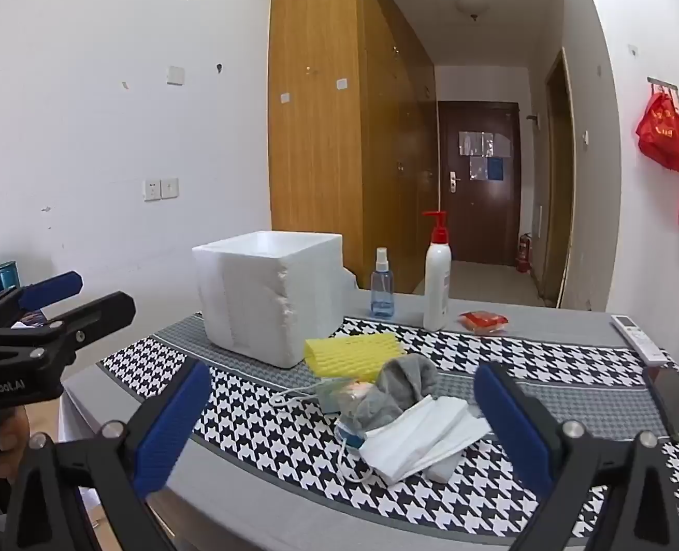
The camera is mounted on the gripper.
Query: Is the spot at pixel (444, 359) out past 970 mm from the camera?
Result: no
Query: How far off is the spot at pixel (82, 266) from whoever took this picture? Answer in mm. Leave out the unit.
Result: 875
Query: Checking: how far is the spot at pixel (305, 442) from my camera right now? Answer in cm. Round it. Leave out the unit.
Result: 29
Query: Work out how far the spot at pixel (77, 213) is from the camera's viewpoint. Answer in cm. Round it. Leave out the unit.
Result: 83
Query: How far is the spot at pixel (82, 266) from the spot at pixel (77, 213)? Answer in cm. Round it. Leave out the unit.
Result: 19
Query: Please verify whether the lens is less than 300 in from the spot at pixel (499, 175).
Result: yes
